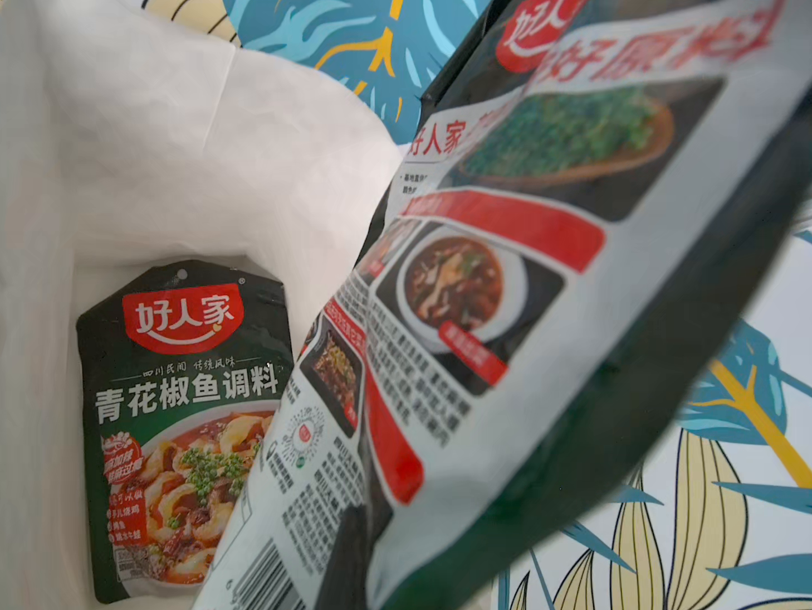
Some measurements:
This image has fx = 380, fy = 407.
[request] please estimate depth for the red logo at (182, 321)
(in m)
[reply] 0.326
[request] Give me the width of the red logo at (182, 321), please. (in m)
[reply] 0.053
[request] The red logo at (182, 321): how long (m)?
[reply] 0.099
